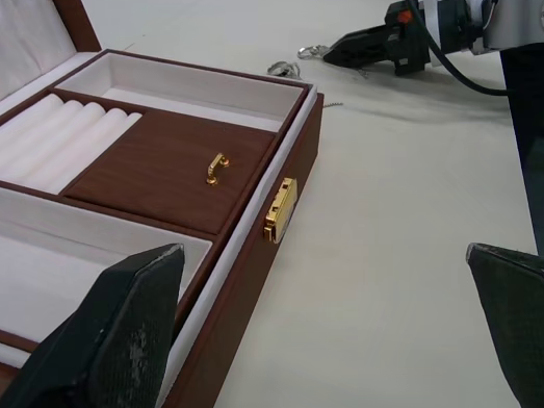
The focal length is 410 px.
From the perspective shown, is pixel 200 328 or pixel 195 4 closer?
pixel 200 328

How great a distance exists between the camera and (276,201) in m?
0.199

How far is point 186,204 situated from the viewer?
0.182 meters

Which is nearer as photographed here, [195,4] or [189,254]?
[189,254]

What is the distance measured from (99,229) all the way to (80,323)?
12.6 cm

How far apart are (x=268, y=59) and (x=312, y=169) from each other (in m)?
0.191

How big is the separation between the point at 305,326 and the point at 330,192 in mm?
105

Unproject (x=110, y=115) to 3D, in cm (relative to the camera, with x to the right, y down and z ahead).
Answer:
(-9.3, -5.1, 24.1)

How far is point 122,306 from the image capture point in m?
0.067

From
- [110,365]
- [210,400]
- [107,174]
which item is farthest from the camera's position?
[107,174]

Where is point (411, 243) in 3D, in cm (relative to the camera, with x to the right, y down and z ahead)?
(8.4, 2.3, 24.3)

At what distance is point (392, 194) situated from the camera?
10.87 inches

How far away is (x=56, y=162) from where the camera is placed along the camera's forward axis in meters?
0.210

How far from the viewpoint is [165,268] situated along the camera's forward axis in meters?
0.088

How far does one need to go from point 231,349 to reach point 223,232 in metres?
0.052

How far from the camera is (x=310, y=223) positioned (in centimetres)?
25.6

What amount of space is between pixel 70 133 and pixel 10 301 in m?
0.099

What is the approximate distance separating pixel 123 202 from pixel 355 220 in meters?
0.140

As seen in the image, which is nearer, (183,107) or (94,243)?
(94,243)

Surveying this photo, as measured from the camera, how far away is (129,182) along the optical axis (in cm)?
19.3

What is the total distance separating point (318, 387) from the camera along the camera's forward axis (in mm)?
179

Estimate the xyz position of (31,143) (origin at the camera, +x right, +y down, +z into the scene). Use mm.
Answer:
(-126, -32, 221)

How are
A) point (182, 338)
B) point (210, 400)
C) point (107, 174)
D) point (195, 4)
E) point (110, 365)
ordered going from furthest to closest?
point (195, 4), point (107, 174), point (210, 400), point (182, 338), point (110, 365)
